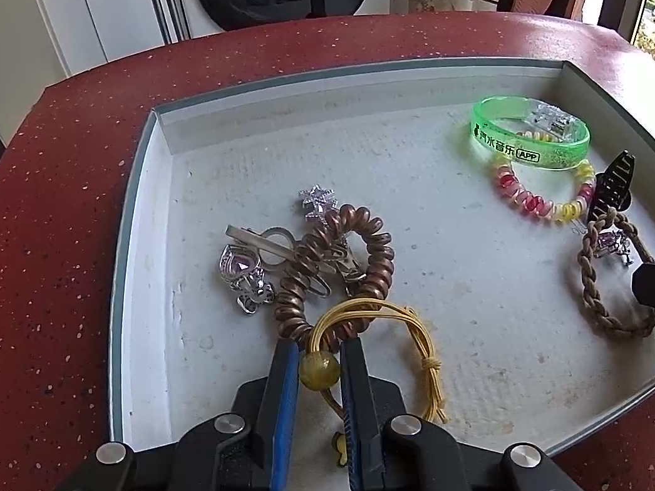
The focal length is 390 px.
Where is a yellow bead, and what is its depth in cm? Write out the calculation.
Location: (317, 366)
Edge pixels: (319, 351), (319, 391)
Size in pixels = 391 − 351 = 40 px
True size ≈ 1.3 cm
Distance from the camera = focal length × true size ÷ size in pixels = 390 × 1.3 ÷ 40 = 12.7 cm
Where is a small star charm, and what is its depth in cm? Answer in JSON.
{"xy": [317, 200], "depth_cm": 17.9}
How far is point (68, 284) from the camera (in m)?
0.173
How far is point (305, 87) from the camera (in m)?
0.211
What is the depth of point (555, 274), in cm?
15.2
